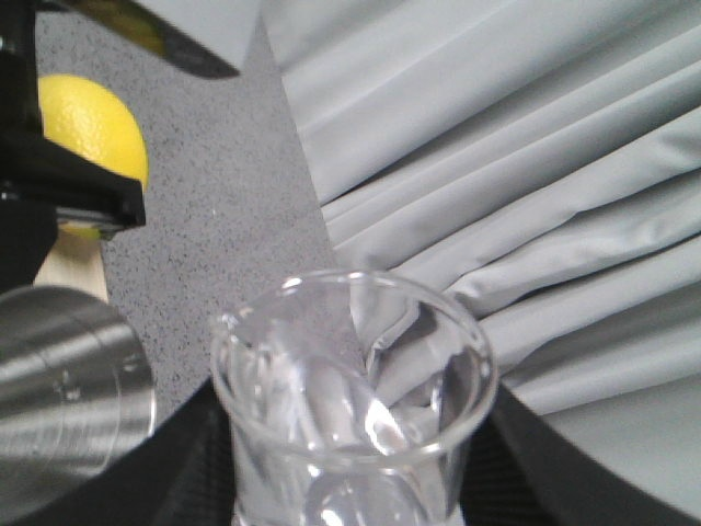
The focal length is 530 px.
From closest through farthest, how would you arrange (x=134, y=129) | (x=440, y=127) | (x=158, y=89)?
(x=134, y=129) → (x=158, y=89) → (x=440, y=127)

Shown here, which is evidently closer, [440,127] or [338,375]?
[338,375]

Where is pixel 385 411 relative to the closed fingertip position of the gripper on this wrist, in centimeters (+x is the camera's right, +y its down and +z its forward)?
(0.6, 0.5, 0.6)

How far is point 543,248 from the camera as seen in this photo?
49.6cm

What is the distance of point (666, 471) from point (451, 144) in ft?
1.238

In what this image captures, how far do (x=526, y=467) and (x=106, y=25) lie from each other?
5.15 inches

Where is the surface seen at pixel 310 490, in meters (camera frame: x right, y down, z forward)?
(-0.007, 0.037, 0.083)

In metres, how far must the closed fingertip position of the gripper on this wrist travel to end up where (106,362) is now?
0.056

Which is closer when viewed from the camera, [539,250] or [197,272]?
[197,272]

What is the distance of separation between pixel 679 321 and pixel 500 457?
1.545 ft

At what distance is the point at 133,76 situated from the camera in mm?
435

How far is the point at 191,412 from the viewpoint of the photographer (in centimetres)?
9.0

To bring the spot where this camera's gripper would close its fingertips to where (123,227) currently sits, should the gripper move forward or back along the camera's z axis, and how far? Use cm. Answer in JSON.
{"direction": "forward", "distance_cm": 8.2}

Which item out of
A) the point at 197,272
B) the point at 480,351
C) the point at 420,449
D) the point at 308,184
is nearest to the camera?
the point at 420,449

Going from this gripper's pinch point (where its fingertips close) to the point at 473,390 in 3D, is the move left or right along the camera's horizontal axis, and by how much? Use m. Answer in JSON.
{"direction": "right", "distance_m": 0.021}

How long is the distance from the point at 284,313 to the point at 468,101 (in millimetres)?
517

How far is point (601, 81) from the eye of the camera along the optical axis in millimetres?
500

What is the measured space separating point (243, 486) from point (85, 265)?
247mm

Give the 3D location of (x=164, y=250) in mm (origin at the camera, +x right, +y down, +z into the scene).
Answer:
(-136, -1, 386)

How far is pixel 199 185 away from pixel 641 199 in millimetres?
392

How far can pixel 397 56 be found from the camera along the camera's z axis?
640 mm

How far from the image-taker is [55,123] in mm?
253

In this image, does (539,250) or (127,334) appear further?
(539,250)

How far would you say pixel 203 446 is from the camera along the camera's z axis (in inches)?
3.20

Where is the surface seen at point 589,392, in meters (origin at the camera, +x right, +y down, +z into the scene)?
(0.207, 0.124, 0.474)

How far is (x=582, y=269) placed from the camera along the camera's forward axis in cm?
48.1

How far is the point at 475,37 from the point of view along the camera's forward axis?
0.573 metres
